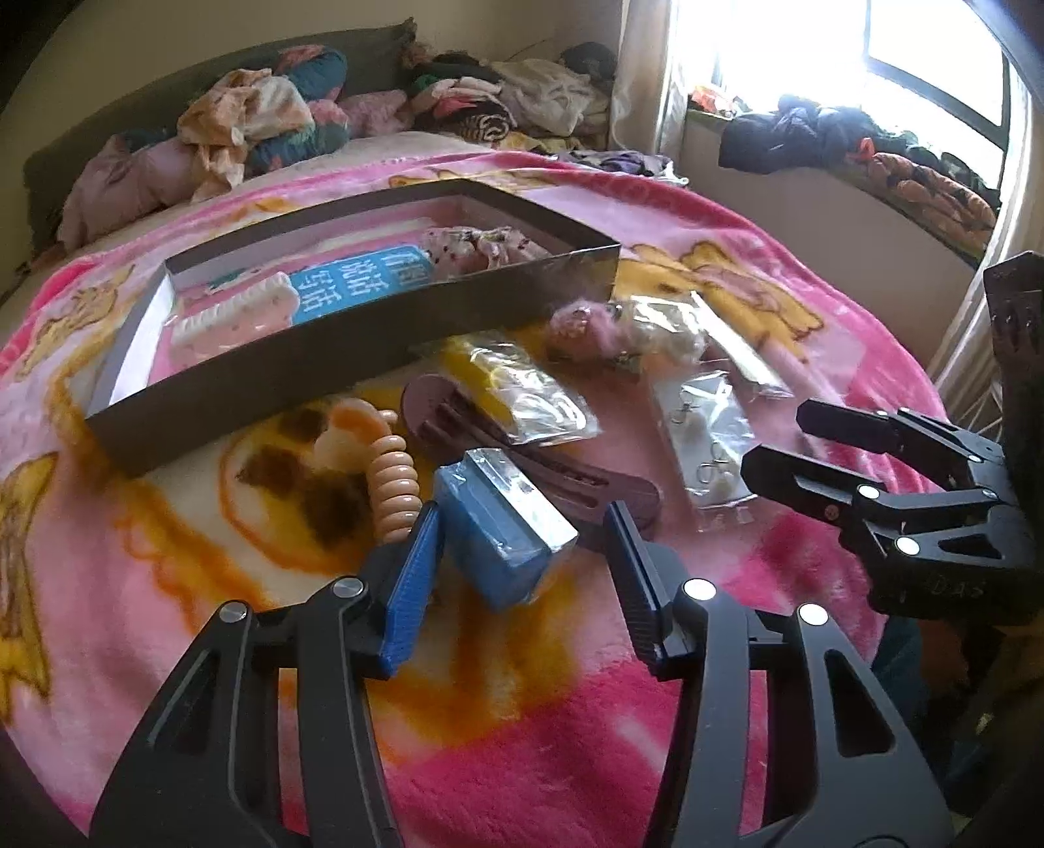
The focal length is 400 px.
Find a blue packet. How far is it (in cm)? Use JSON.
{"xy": [500, 532], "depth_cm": 10.4}
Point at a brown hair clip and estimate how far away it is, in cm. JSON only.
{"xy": [522, 451], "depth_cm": 15.0}
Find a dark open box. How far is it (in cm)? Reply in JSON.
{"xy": [353, 340], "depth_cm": 16.1}
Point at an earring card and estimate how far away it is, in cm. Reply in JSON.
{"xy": [708, 444], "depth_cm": 15.4}
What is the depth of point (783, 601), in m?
0.119
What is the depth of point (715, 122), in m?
1.262
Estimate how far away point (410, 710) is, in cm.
8.8
